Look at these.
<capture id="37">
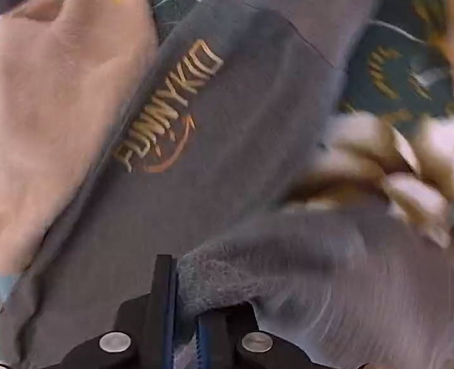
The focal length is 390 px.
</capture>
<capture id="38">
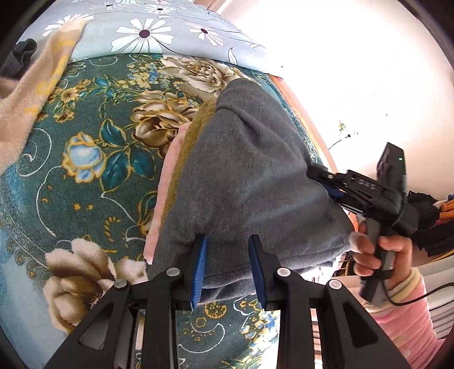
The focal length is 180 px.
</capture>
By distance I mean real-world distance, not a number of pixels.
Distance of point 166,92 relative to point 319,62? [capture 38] 1479 mm.
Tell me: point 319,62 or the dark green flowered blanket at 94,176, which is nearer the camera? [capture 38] The dark green flowered blanket at 94,176.
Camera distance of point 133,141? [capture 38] 235 mm.
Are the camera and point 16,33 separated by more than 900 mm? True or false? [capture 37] False.
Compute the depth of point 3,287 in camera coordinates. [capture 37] 695 mm.
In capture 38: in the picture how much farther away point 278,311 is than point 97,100 66 mm.
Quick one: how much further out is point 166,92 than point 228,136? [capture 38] 172 mm.
